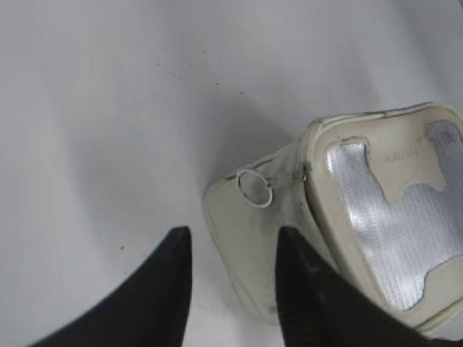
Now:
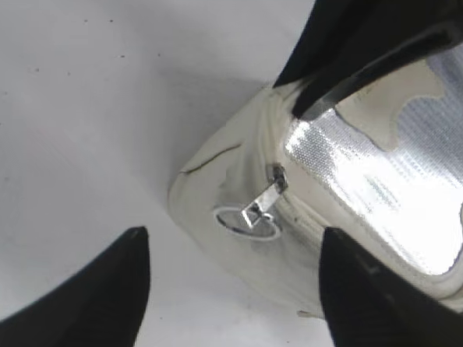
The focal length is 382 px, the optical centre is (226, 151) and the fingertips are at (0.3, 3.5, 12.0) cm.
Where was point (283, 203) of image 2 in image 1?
[300, 190]
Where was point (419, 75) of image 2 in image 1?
[431, 167]
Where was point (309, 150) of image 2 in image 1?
[340, 173]
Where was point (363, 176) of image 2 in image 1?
[367, 211]
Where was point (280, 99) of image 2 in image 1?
[321, 124]
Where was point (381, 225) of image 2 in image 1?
[370, 252]
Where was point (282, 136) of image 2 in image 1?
[320, 150]
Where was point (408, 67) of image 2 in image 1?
[425, 159]
